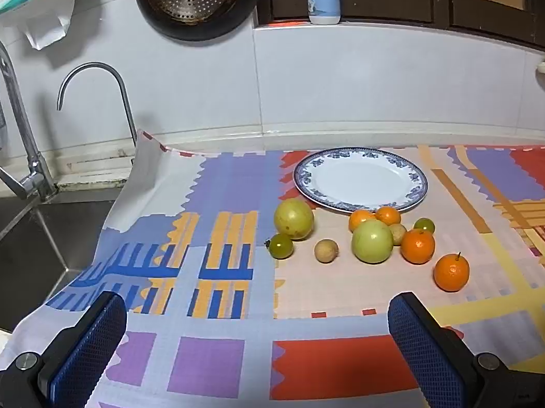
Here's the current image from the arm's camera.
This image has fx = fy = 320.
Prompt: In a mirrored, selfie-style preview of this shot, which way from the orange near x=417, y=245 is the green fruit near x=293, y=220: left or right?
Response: Right.

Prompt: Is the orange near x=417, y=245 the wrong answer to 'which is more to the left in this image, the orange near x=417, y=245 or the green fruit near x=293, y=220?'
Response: Yes.

